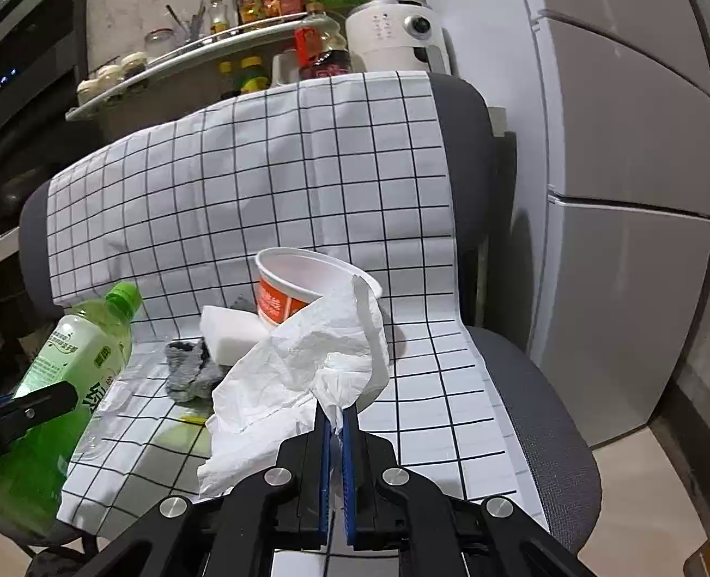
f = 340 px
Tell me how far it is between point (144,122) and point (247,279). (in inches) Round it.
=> ~30 inches
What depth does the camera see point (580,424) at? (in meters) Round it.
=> ~0.58 meters
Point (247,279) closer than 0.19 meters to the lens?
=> nope
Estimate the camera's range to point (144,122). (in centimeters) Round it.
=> ~78 centimeters
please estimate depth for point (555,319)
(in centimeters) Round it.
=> ~46 centimeters
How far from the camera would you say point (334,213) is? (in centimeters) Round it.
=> ~43 centimeters
